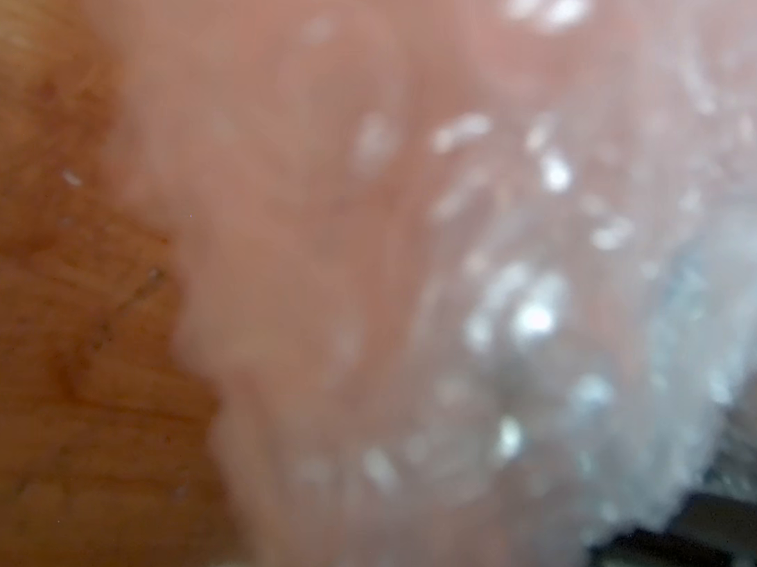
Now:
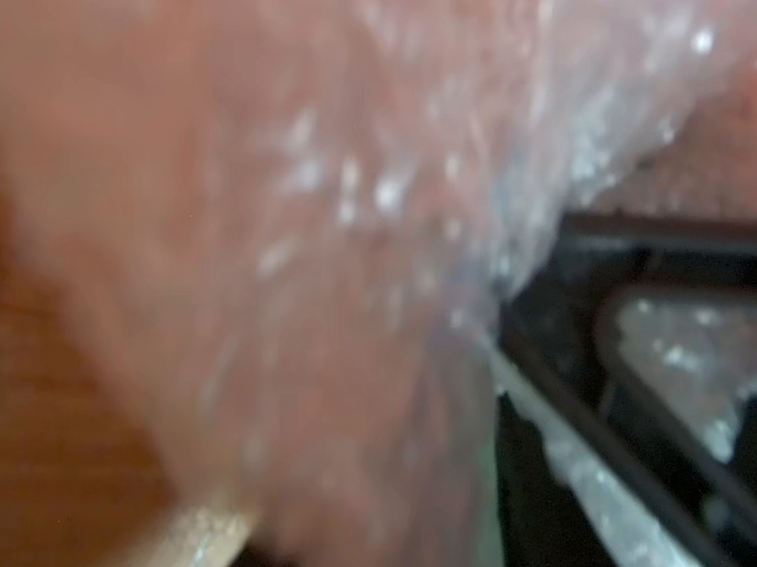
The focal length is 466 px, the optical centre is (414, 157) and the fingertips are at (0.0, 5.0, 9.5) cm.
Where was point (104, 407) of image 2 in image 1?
[166, 503]
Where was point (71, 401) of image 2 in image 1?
[130, 499]
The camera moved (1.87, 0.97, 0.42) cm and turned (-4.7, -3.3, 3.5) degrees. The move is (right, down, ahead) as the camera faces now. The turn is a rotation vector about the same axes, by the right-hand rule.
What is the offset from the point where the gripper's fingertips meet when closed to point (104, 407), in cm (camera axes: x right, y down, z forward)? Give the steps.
Same point in image 1: (166, 503)
Lens distortion: small
With the camera's turn undone = (166, 503) rotated by (4.7, 3.3, -3.5) degrees = (230, 451)
Shift in x = 230 − 104 = 126 px
Pixels from centre = 230 − 414 = -184 px
Depth = (focal length × move right − pixels from centre × move ahead) ÷ shift = (466 × 1.87 − (-184) × 0.42) ÷ 126 = (871.42 − (-77.28)) ÷ 126 = 948.7 ÷ 126 = 7.5 cm
Right of the camera ≈ -5.0 cm
Down from the camera ≈ 3.8 cm
Offset = (right, down, depth) − fingertips = (-5.0, 3.8, 7.5) − (0.0, 5.0, 9.5) = (-5.0, -1.2, -2.0) cm
Between the fingers? no
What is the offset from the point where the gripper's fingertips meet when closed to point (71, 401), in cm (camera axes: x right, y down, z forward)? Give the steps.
Same point in image 1: (130, 499)
Lens distortion: small
With the camera's turn undone = (130, 499) rotated by (4.7, 3.3, -3.5) degrees = (198, 449)
Shift in x = 198 − 71 = 127 px
Pixels from centre = 198 − 414 = -216 px
Depth = (focal length × move right − pixels from centre × move ahead) ÷ shift = (466 × 1.87 − (-216) × 0.42) ÷ 127 = (871.42 − (-90.72)) ÷ 127 = 962.14 ÷ 127 = 7.6 cm
Right of the camera ≈ -5.6 cm
Down from the camera ≈ 3.7 cm
Offset = (right, down, depth) − fingertips = (-5.6, 3.7, 7.6) − (0.0, 5.0, 9.5) = (-5.6, -1.3, -1.9) cm
Between the fingers? no
